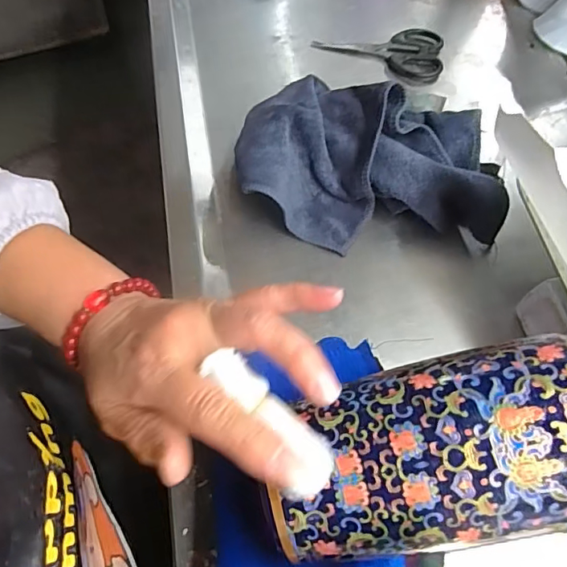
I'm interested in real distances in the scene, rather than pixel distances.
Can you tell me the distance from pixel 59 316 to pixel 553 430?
250 mm

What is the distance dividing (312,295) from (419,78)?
0.365m

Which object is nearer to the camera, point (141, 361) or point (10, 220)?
point (141, 361)

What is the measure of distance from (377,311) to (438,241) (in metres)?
0.088

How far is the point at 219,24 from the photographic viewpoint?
569mm

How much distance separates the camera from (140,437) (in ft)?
0.712

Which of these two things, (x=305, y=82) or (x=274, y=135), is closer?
(x=274, y=135)

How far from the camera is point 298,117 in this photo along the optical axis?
0.417m

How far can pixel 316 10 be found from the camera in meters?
0.573

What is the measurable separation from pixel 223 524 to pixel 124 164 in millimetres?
1113

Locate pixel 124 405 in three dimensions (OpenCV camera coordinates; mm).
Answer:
(-75, 57, 230)

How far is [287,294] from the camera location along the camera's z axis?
248 mm

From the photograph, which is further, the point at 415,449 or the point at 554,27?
the point at 554,27

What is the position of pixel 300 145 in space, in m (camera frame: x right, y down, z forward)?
(0.014, -0.117, 0.424)

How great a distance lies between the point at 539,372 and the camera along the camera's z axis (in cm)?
21.9

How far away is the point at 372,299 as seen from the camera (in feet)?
1.282

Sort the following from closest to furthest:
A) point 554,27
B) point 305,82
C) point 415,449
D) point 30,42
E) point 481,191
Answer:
point 415,449, point 481,191, point 305,82, point 554,27, point 30,42

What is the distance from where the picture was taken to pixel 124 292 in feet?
0.919

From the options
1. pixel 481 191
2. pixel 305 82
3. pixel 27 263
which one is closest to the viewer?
pixel 27 263

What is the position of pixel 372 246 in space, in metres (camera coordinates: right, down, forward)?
(0.072, -0.030, 0.411)

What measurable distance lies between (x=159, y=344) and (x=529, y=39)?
55.6cm

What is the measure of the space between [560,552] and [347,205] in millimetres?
323

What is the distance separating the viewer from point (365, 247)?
0.411 metres
